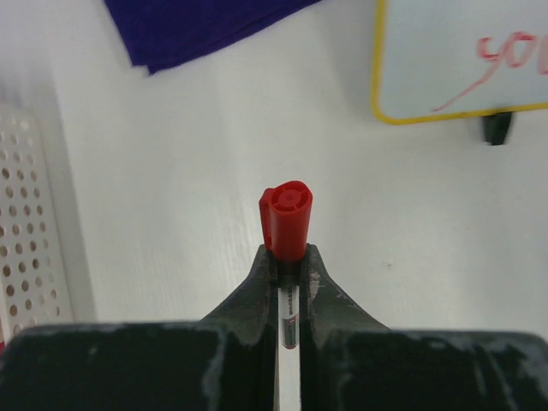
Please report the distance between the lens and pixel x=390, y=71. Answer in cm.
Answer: 25.2 centimeters
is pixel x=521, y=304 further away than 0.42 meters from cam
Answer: no
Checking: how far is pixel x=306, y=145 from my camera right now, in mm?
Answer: 327 millimeters
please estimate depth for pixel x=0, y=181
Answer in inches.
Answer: 11.4 inches
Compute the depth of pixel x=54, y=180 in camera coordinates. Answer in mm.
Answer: 351 millimeters
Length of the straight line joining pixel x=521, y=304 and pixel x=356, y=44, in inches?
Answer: 10.7 inches
